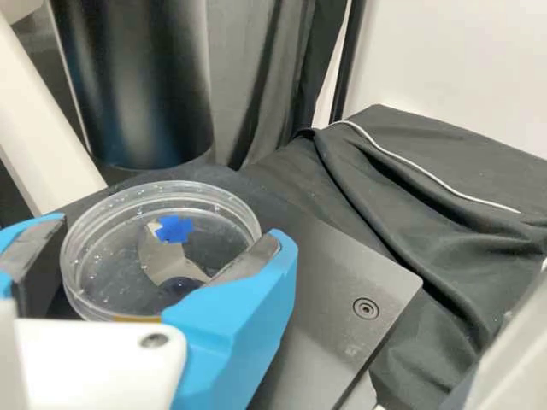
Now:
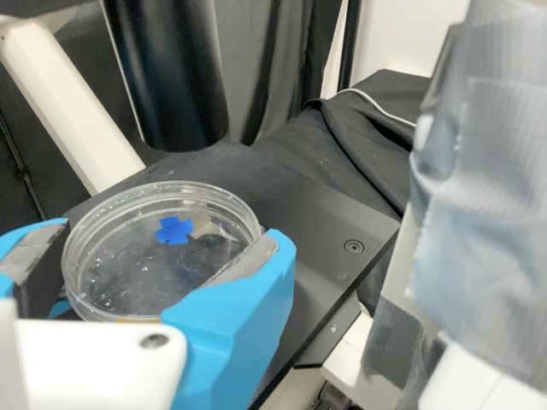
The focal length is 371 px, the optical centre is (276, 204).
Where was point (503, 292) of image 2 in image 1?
out of view
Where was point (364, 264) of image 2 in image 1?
[381, 334]
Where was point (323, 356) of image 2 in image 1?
out of view
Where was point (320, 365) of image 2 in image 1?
out of view
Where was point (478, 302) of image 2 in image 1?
out of view
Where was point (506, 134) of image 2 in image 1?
out of view
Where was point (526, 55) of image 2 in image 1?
out of view
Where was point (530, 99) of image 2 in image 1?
out of view
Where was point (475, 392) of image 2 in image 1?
out of view
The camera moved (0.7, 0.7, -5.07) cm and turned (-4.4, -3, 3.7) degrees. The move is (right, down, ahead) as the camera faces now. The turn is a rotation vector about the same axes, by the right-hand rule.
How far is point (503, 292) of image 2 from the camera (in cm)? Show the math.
Match in image 1: out of view, so can't triangulate
Estimated depth ≈ 6.5 cm
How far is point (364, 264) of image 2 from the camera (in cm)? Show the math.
Match in image 1: (381, 334)
Lens distortion: small
Corrected for the turn = (381, 334) rotated by (4.4, 3, -3.7) degrees = (407, 297)
Shift in x = 407 - 364 = 43 px
Pixels from centre = 407 - 276 = 131 px
Depth = (focal length * move right - pixels from centre * move ahead) / shift = (371 * 0.7 - 131 * (-5.07)) / 43 = (259.7 - (-664.17)) / 43 = 923.87 / 43 = 21.5 cm
